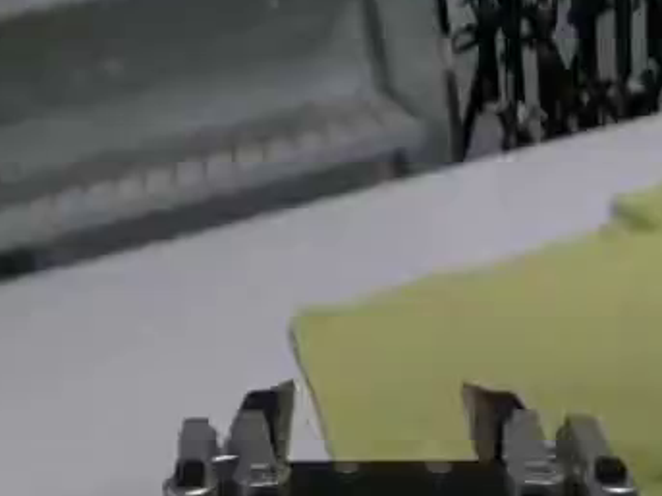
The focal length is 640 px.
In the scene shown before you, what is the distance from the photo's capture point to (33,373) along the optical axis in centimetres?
49.3

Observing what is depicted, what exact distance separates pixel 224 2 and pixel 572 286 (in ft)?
3.734

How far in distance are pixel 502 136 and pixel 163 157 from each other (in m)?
0.725

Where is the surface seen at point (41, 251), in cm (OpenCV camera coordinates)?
(-65.7, 0.9, 145.2)

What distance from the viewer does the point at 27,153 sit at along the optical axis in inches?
54.85

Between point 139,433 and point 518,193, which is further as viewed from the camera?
point 518,193

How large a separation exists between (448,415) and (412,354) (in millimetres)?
67

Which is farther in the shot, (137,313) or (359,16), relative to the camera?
(359,16)

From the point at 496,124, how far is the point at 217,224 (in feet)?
2.231

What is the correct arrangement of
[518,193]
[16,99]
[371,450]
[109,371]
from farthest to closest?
1. [16,99]
2. [518,193]
3. [109,371]
4. [371,450]

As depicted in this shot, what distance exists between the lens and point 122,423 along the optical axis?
0.408 metres

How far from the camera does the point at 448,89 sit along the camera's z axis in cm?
103.2

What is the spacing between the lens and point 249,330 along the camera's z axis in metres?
0.484

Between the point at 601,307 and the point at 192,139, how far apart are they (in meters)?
1.101

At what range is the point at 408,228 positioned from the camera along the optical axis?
59.7 cm

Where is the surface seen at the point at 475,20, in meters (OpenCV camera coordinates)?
(0.314, -0.493, 1.373)

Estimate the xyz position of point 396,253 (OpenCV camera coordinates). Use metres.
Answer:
(0.057, 0.005, 0.554)

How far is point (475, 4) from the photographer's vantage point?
1.349 metres

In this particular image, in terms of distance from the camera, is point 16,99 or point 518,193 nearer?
point 518,193

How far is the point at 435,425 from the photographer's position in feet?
1.136

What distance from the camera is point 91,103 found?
1.381 m

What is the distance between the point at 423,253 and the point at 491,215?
0.088 metres

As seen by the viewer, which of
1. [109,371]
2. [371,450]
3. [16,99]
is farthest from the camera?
[16,99]
